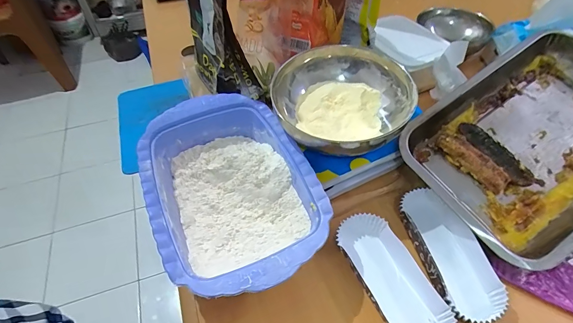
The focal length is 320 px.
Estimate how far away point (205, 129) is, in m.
0.355
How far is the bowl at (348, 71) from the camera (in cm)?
41.0
